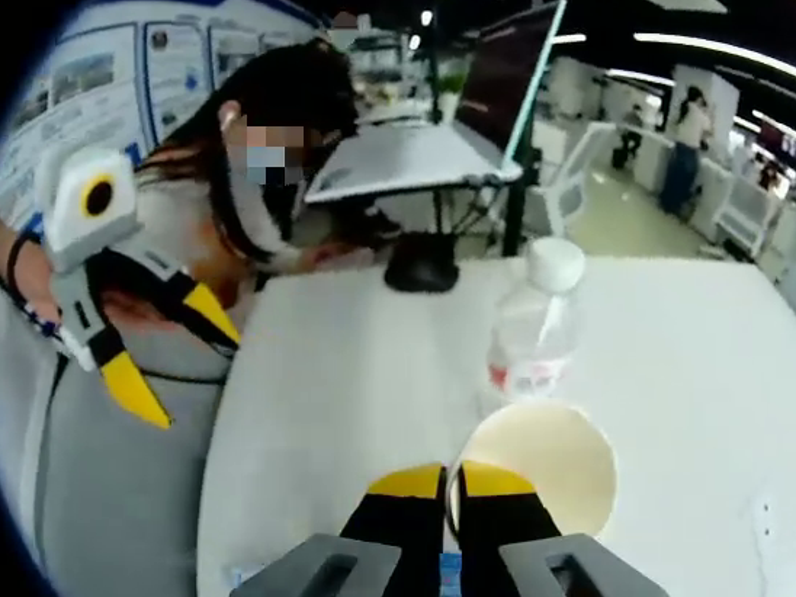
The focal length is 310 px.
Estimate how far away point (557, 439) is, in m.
0.112
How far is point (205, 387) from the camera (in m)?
0.267
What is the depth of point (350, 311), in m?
0.369
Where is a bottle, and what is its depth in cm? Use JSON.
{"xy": [535, 331], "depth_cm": 17.5}
